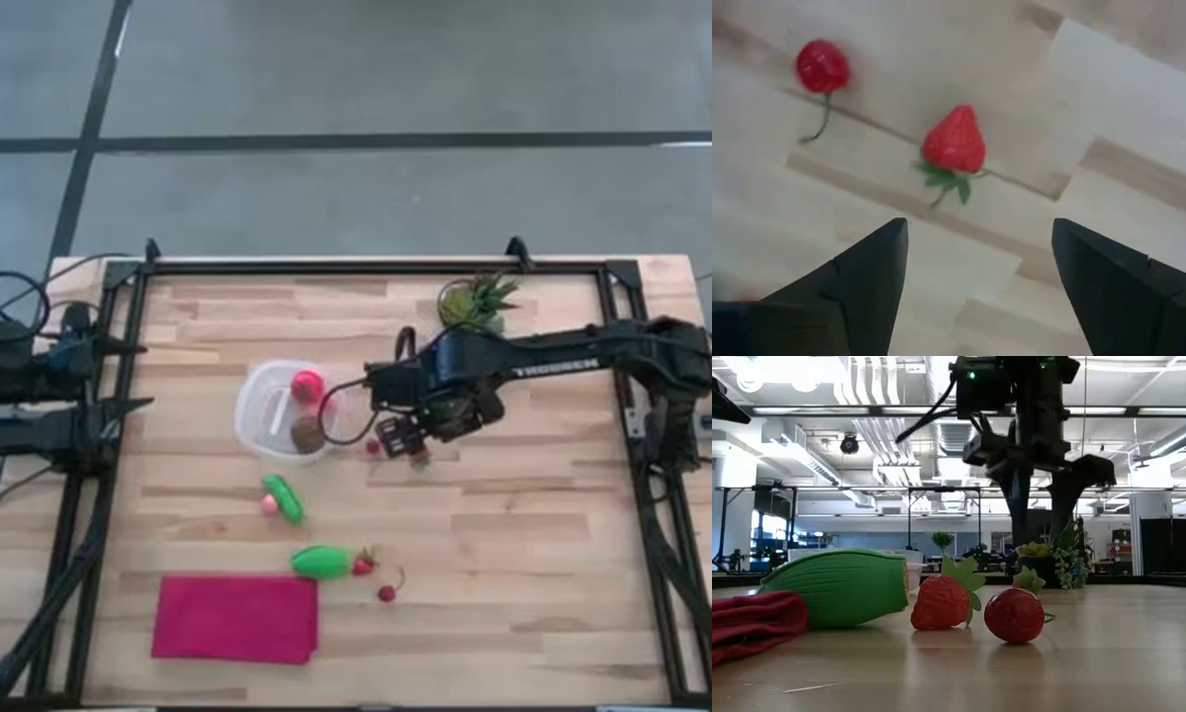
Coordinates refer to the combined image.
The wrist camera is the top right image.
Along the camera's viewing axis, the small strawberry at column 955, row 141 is 0.15 m out.
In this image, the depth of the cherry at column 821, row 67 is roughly 0.15 m.
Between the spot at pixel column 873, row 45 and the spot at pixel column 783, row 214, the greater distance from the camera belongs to the spot at pixel column 783, row 214.
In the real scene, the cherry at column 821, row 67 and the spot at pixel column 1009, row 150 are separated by 0.10 m, point to point.
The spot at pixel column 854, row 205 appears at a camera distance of 0.20 m.
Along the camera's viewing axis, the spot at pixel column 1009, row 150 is 0.18 m out.
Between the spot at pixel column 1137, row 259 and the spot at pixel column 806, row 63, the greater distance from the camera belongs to the spot at pixel column 806, row 63.
